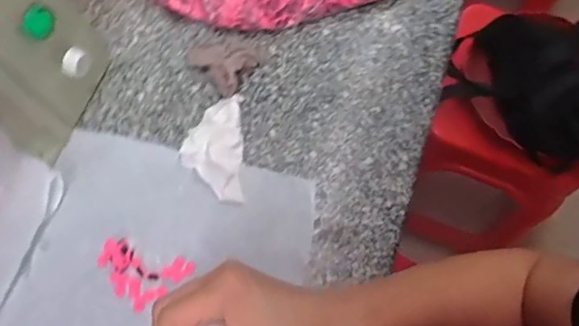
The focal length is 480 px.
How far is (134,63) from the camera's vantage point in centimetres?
53.1

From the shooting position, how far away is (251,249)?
0.470 meters

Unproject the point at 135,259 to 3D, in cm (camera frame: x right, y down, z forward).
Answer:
(-14.8, 9.2, 46.3)

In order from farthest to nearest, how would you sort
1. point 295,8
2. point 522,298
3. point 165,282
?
point 295,8 → point 165,282 → point 522,298

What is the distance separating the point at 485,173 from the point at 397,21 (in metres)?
0.390

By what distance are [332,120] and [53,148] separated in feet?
0.945

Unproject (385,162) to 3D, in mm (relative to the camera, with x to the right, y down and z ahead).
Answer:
(99, 0, 503)

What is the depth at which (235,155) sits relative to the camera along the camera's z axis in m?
0.488

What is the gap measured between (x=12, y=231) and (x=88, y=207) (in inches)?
2.72

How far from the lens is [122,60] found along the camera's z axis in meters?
0.532

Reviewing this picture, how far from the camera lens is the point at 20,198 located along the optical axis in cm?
46.1

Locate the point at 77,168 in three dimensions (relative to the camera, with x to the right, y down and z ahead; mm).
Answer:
(-214, 5, 488)

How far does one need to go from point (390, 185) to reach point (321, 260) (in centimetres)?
10.5

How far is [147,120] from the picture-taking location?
513 millimetres

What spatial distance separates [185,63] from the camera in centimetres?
53.0

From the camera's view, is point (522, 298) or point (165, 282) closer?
point (522, 298)

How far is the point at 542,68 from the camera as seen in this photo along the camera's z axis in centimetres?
72.8

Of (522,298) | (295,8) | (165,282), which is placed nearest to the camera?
(522,298)

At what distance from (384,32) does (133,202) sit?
33.0 cm

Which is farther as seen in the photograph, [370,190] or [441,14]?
[441,14]

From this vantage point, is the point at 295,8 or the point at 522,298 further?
the point at 295,8

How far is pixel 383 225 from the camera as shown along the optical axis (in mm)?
480

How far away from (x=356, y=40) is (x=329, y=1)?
0.053 metres
